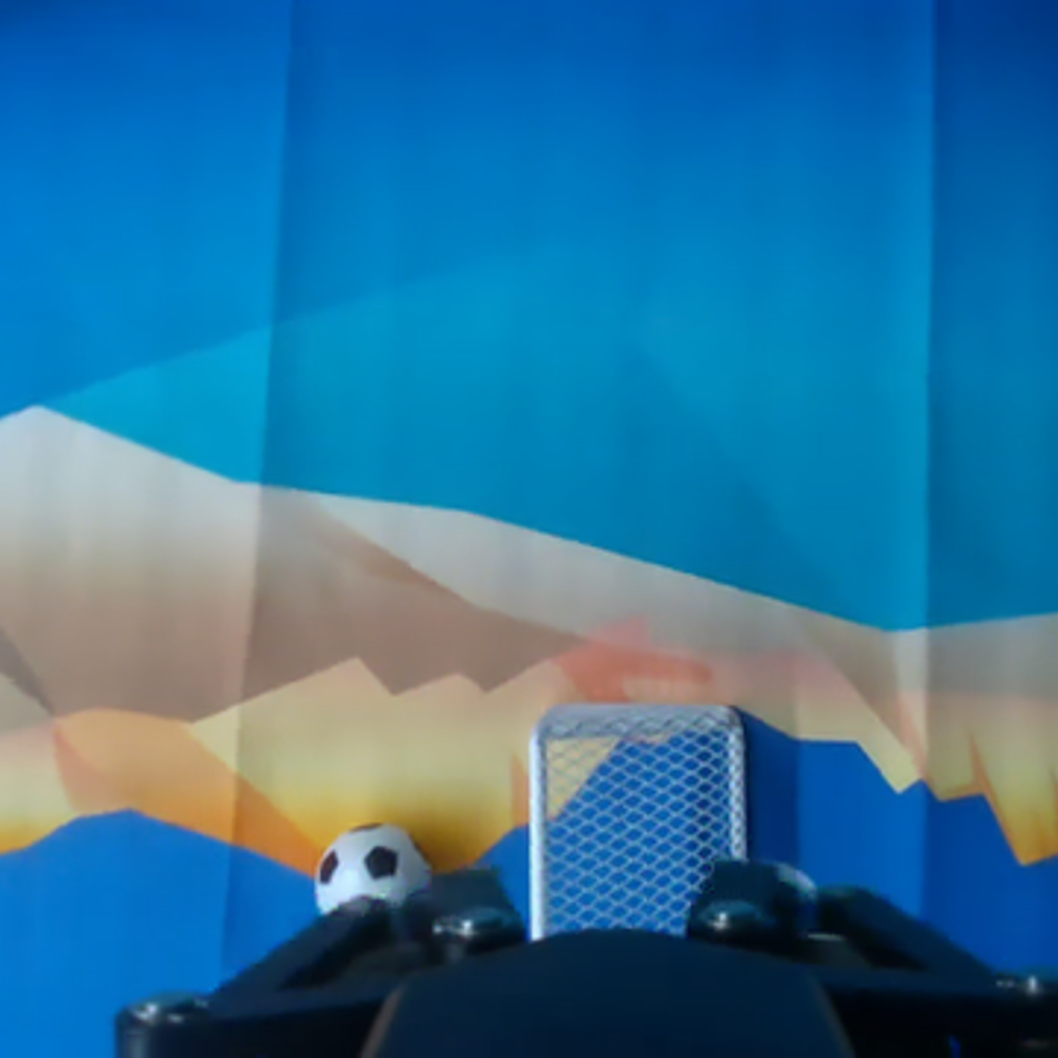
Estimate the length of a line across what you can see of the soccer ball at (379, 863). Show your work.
True size ≈ 3.1 cm
Endpoints: (318, 872), (423, 858)
Apparent size = √((423 - 318)² + (872 - 858)²) = 106 px
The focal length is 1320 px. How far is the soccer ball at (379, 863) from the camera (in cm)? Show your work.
Depth = focal length × true size / apparent size = 1320 × 3.1 / 106 = 38.6 cm
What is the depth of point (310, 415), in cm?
43.0
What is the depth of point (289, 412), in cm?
43.1
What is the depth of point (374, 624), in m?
0.425
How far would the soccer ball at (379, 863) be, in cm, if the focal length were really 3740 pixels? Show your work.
Depth = focal length × true size / apparent size = 3740 × 3.1 / 106 = 109.4 cm
